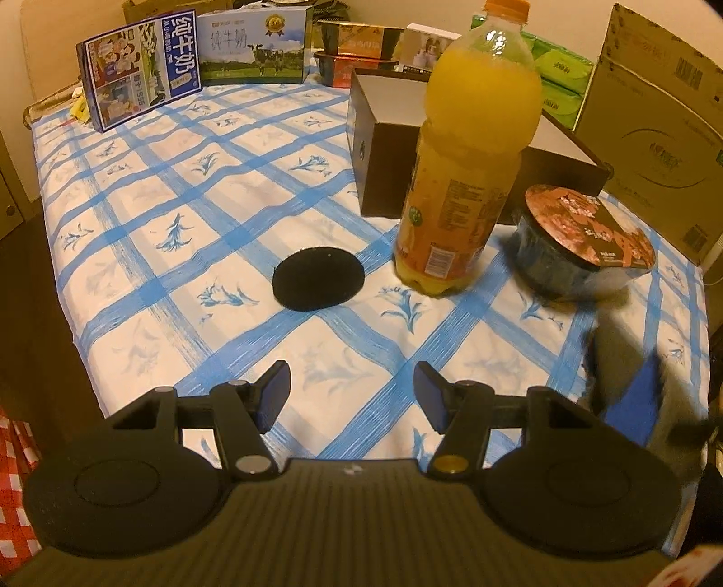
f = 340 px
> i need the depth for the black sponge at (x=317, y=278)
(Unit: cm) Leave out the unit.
31.7
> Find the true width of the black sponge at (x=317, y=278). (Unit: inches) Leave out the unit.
3.5
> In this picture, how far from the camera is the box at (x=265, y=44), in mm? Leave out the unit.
630
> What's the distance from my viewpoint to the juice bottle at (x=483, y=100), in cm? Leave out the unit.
18.4
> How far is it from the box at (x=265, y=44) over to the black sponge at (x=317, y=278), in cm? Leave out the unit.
67.2
